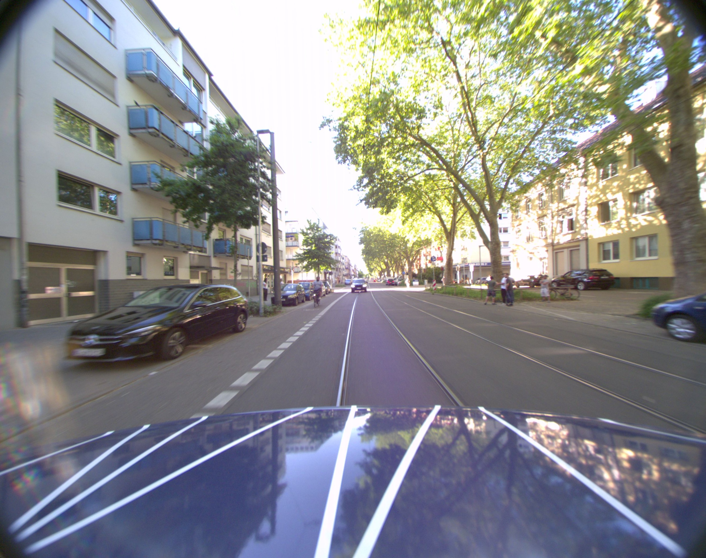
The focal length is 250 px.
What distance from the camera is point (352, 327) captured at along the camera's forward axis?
336 inches

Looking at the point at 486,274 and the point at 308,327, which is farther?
the point at 486,274

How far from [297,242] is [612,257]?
46.8 meters

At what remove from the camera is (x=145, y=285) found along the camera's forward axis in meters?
13.0

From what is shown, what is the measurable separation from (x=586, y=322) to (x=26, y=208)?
775 inches

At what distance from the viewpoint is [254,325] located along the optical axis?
31.9 ft

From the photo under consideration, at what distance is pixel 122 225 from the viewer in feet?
38.9

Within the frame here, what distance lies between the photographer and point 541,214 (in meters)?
28.9

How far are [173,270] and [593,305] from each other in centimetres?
2288

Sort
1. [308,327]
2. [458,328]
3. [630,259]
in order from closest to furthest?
1. [458,328]
2. [308,327]
3. [630,259]

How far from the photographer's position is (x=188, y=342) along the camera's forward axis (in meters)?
5.69

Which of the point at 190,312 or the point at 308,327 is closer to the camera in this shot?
the point at 190,312

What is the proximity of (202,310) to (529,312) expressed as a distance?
12.7 metres

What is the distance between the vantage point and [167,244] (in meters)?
12.9

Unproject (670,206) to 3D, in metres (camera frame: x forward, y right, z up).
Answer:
(7.60, 9.67, 2.31)

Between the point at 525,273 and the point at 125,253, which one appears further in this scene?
the point at 525,273

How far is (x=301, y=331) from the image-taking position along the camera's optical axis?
27.6 feet

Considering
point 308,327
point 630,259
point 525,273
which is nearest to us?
point 308,327

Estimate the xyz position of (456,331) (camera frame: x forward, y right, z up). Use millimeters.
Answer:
(7523, 3085, -1509)

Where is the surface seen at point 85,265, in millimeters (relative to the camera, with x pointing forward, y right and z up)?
(10687, -11598, 713)

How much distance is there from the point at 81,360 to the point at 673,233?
15138mm

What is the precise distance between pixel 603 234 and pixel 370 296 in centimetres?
2068

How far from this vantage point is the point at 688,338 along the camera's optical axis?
5529mm
